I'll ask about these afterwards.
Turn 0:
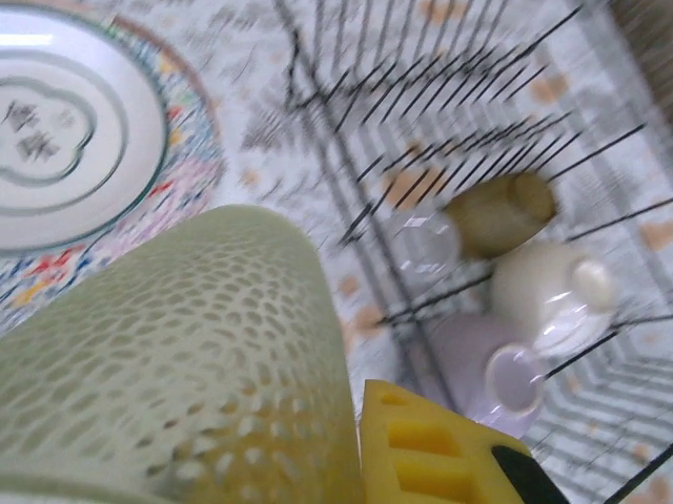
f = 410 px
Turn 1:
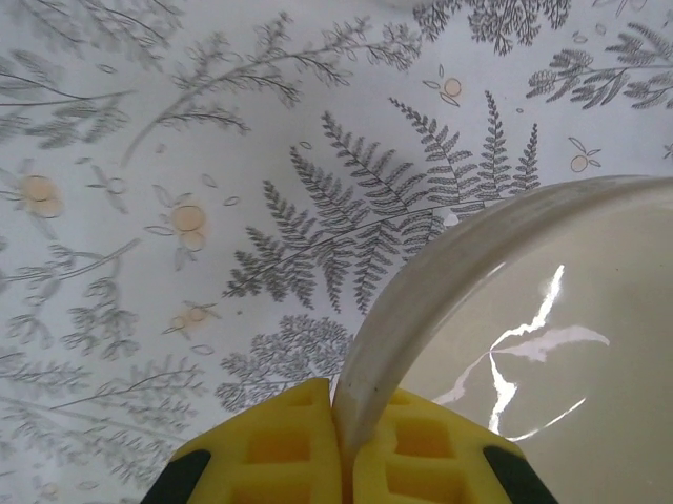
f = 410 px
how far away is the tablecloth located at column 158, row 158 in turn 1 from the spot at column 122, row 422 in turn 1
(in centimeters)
12.4 centimeters
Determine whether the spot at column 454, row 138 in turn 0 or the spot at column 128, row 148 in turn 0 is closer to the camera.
The spot at column 128, row 148 in turn 0
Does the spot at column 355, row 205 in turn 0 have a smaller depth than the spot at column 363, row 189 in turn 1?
No
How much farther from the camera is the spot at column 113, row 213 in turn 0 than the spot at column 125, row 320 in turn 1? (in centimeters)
13.4 centimeters
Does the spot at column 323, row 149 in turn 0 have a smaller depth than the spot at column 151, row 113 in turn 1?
No
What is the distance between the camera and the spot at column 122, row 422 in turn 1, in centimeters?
19.1 centimeters
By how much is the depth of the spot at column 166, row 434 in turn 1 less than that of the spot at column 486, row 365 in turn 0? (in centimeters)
10.1 centimeters
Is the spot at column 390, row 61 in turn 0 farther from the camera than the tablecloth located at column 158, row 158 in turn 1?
Yes
